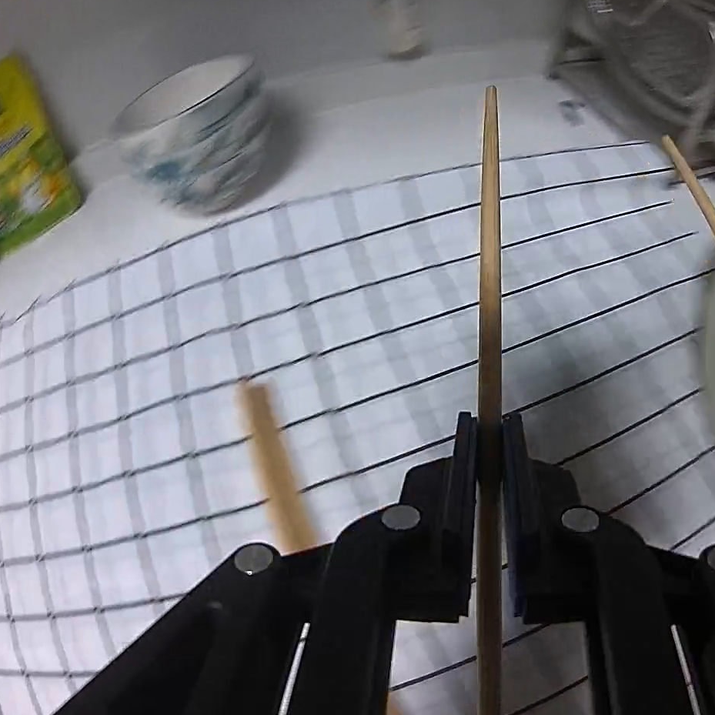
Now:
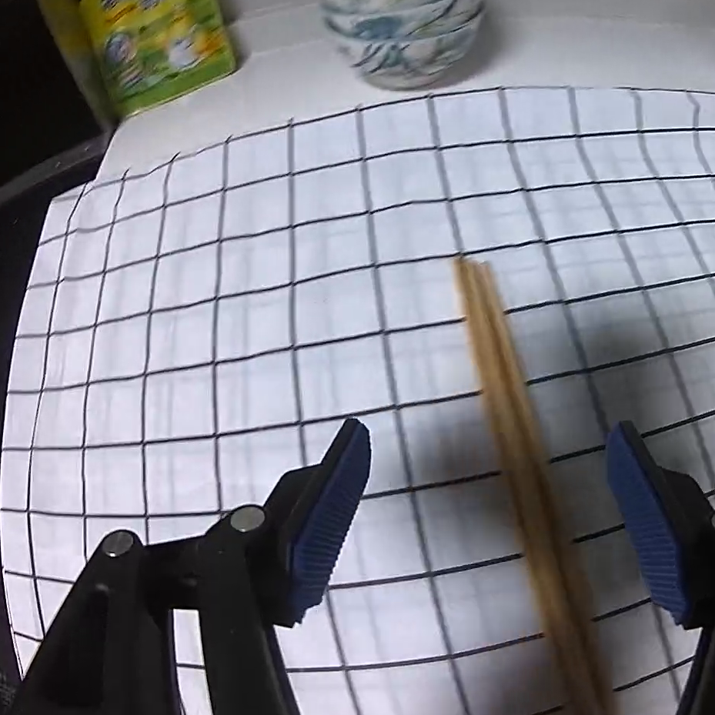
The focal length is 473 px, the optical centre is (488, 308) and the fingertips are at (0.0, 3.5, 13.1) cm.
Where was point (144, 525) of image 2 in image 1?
[51, 623]
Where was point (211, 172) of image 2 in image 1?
[61, 318]
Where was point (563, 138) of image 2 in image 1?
[335, 245]
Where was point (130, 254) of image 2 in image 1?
[9, 397]
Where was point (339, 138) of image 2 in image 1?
[150, 278]
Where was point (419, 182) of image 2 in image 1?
[210, 314]
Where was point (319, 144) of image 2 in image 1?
[135, 285]
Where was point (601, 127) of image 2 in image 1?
[372, 226]
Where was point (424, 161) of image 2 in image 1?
[214, 292]
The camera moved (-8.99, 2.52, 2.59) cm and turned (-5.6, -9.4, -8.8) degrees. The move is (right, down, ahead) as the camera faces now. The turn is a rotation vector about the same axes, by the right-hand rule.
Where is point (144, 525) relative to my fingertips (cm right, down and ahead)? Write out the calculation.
In image 1: (51, 623)
Lens distortion: too large to triangulate
Depth by eye ≈ 16.9 cm
Right of the camera ≈ -17.0 cm
Down from the camera ≈ 10.7 cm
From the fingertips = (right, down, depth) - fingertips = (-17.0, 10.7, 16.9) - (0.0, 3.5, 13.1) = (-17.0, 7.2, 3.8) cm
Between the fingers? no
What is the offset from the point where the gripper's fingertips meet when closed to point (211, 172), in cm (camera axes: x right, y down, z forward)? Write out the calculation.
In image 1: (61, 318)
Lens distortion: too large to triangulate
Depth by eye ≈ 26.1 cm
Right of the camera ≈ -18.1 cm
Down from the camera ≈ -8.9 cm
From the fingertips = (right, down, depth) - fingertips = (-18.1, -8.9, 26.1) - (0.0, 3.5, 13.1) = (-18.1, -12.4, 13.0) cm
Between the fingers? no
